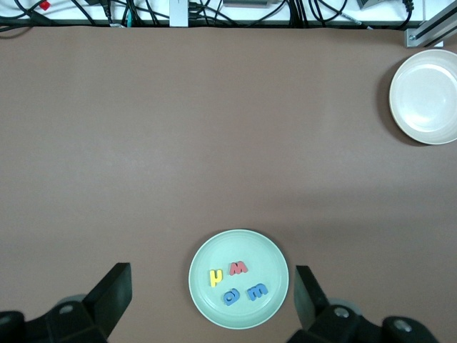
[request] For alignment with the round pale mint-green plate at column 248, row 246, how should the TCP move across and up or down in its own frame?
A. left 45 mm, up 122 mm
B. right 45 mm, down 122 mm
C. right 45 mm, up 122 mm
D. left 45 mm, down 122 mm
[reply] B
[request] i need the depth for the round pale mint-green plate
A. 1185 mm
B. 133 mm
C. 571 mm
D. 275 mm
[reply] C
